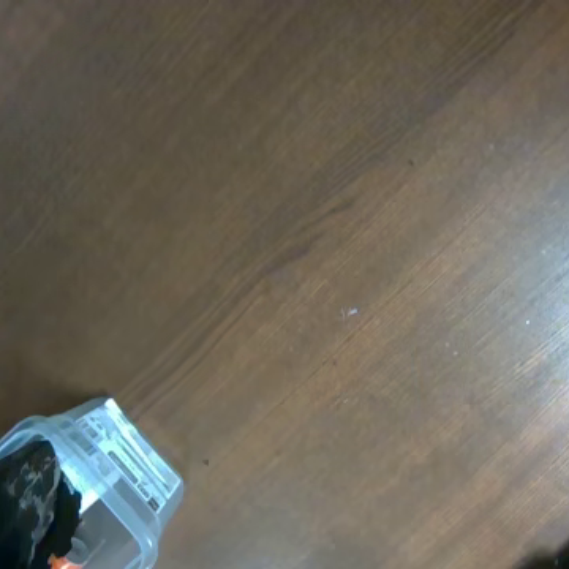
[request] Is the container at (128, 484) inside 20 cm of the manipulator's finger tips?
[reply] no
